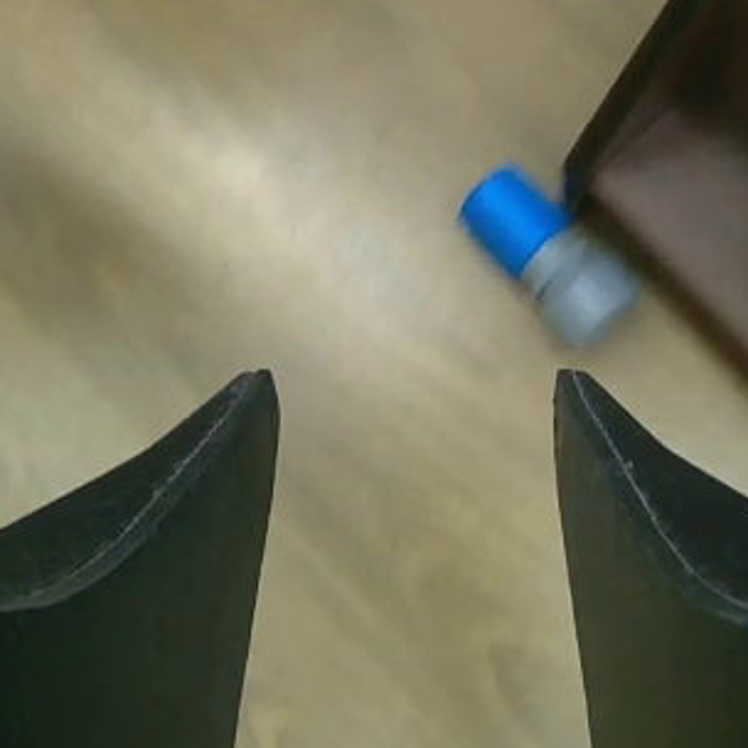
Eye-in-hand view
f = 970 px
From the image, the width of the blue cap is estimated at 3.0cm.
